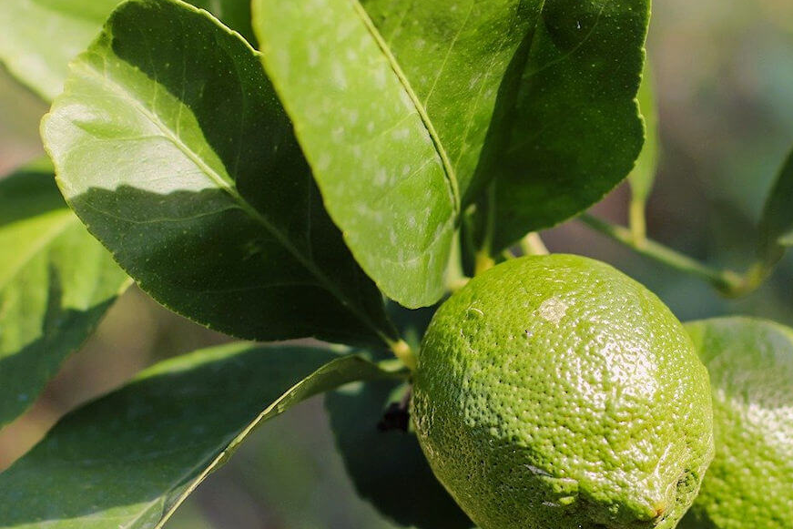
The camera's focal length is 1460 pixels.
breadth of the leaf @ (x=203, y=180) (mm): 37
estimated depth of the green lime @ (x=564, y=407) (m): 0.232
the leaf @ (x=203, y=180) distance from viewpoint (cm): 24.9
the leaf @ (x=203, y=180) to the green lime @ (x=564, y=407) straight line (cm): 7.4
